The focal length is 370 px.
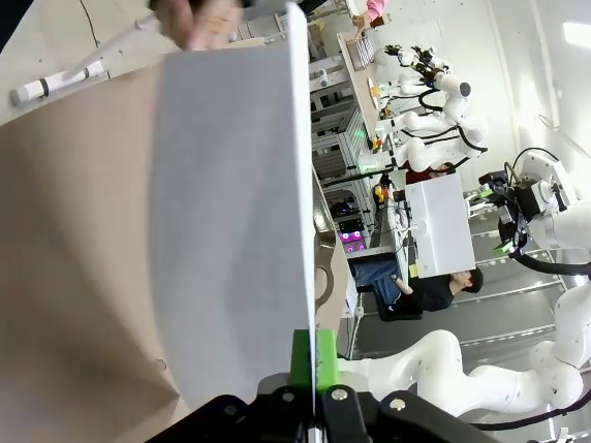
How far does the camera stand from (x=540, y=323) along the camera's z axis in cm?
323.1

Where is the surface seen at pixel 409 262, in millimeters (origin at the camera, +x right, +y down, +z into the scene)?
(778, 278, 2455)

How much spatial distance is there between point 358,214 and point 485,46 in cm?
382.5

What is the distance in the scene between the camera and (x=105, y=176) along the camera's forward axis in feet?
0.957

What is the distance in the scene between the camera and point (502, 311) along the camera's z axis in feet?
11.762

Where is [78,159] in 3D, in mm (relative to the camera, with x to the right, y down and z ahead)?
(-176, -52, 265)

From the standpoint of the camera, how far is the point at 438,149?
206.0 centimetres

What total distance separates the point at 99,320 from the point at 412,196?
2.289 m

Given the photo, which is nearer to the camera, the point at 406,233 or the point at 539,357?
the point at 539,357

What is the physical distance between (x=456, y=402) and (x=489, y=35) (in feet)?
16.929

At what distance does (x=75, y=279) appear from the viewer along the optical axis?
24.5 centimetres

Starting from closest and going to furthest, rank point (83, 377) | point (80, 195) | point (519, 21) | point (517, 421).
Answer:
point (83, 377) < point (80, 195) < point (517, 421) < point (519, 21)

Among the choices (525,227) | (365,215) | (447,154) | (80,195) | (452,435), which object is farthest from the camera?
(365,215)

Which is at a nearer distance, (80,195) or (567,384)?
(80,195)

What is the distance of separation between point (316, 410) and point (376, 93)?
2670 mm

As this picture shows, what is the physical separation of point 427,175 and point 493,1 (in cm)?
359.4

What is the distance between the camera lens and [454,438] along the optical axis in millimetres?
78

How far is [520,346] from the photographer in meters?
3.138

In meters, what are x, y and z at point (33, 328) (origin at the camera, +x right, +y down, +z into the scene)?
(-0.178, 0.071, 0.202)

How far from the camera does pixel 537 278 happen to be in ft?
12.253

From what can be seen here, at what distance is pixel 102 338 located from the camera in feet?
0.840

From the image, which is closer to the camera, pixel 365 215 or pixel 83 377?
pixel 83 377

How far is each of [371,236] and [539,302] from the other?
2519 millimetres
